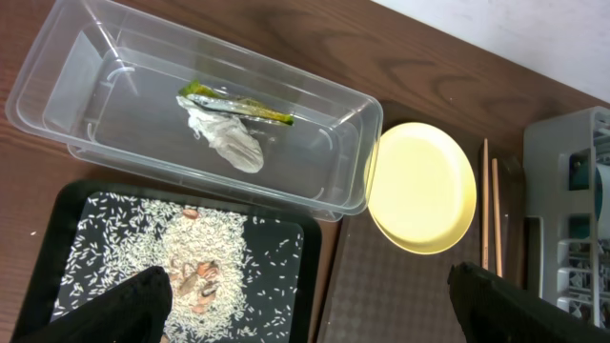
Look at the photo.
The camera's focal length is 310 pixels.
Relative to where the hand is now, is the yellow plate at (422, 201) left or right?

right

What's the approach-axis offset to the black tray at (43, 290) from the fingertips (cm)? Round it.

15cm

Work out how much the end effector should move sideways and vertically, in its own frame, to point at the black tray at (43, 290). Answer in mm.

left 257mm; down 163mm

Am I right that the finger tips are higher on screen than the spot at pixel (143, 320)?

yes

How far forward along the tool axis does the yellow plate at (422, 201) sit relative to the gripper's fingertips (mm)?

316mm

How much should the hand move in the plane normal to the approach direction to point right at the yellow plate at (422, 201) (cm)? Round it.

right 17cm; down 17cm

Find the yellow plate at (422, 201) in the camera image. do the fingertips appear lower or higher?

lower

